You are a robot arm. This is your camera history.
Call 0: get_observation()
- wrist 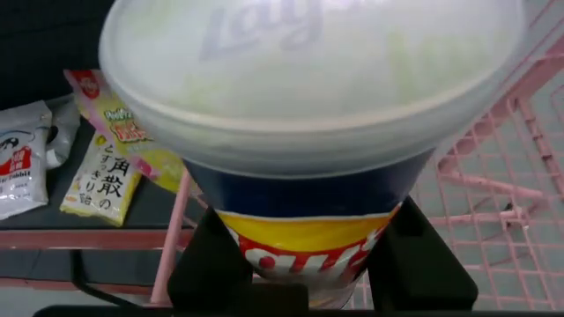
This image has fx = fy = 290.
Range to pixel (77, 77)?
The depth is 35.9 centimetres.

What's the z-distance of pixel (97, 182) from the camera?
It's roughly 48.2 centimetres from the lens.

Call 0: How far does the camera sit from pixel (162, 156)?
That's 39.0 centimetres.

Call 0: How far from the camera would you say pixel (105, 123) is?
That's 37.8 centimetres.

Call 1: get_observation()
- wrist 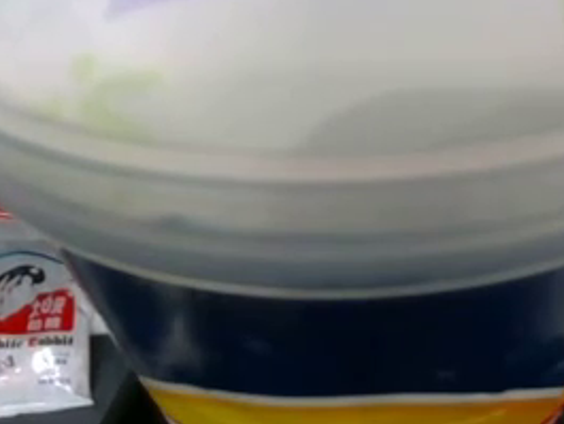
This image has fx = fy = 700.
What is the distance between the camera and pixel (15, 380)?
I'd say 67.0 centimetres.

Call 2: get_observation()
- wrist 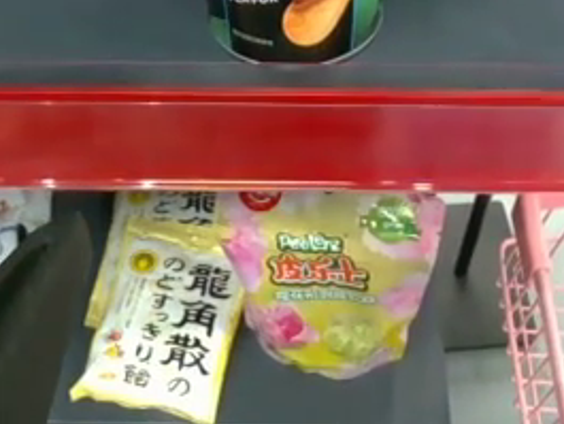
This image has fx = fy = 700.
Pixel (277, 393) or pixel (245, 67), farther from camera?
Pixel (277, 393) is deeper.

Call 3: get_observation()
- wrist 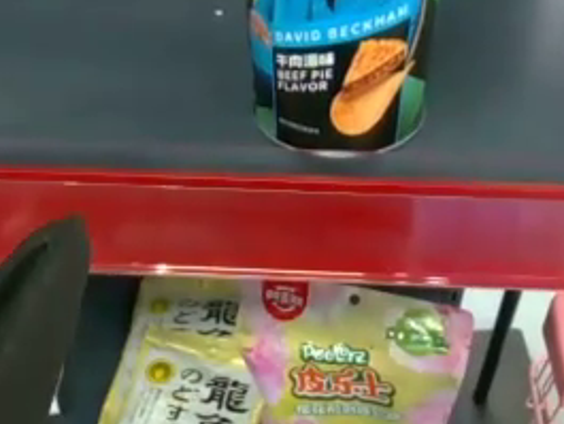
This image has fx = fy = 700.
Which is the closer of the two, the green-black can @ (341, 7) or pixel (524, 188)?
The green-black can @ (341, 7) is in front.

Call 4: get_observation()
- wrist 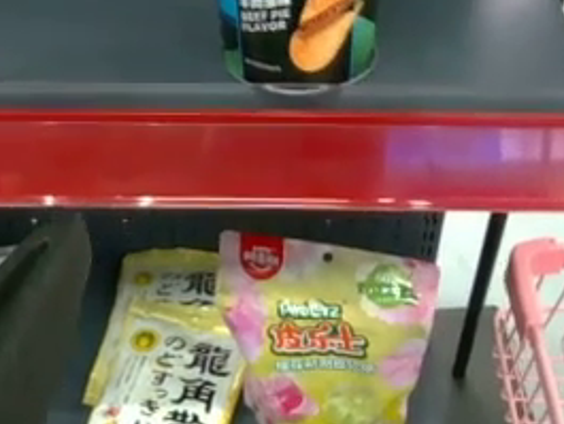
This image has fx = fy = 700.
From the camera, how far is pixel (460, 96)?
Close to 27.3 centimetres.

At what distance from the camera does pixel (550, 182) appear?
Its depth is about 28.1 centimetres.

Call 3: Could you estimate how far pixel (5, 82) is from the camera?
Pixel (5, 82) sits about 29.0 centimetres away.

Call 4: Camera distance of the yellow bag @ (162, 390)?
Somewhere near 63.3 centimetres.

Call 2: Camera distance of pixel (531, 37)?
The camera is 25.3 centimetres from pixel (531, 37).

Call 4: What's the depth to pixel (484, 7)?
Close to 32.2 centimetres.

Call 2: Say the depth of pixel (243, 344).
Looks like 64.4 centimetres.

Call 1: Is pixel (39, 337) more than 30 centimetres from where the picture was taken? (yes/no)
Yes.

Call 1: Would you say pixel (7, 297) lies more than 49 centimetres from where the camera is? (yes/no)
Yes.

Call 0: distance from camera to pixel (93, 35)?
I'd say 49.9 centimetres.

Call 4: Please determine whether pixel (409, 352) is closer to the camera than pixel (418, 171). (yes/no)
No.

